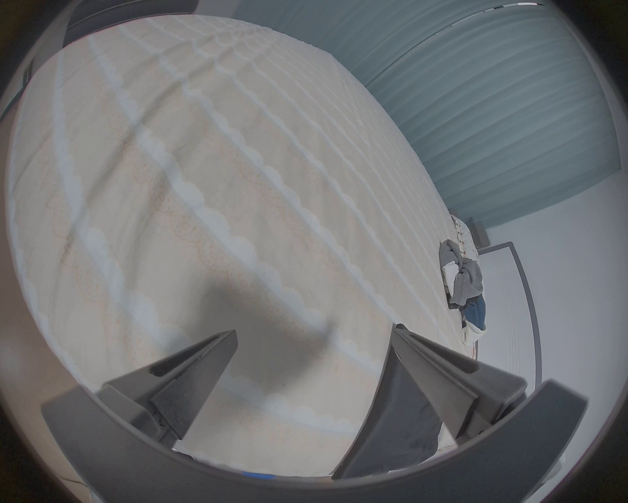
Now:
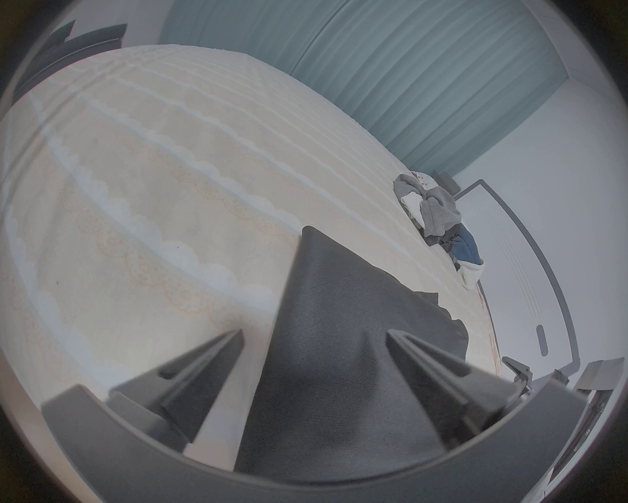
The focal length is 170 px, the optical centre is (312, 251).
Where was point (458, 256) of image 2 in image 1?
[467, 316]
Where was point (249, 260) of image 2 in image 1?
[375, 346]
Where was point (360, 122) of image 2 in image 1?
[420, 151]
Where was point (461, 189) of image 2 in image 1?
[490, 244]
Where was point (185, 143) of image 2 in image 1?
[341, 240]
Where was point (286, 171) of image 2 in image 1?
[391, 264]
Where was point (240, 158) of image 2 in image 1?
[371, 257]
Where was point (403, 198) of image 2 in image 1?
[445, 267]
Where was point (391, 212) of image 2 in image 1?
[434, 284]
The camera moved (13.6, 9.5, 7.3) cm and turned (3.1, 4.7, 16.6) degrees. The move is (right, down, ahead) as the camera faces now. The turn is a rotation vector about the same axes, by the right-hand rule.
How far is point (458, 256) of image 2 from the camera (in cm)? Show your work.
Match in image 1: (467, 316)
Lens distortion: too large to triangulate
Estimated depth ~ 50.6 cm
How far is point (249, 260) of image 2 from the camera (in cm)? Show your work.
Match in image 1: (375, 346)
Lens distortion: too large to triangulate
Estimated depth ~ 11.2 cm
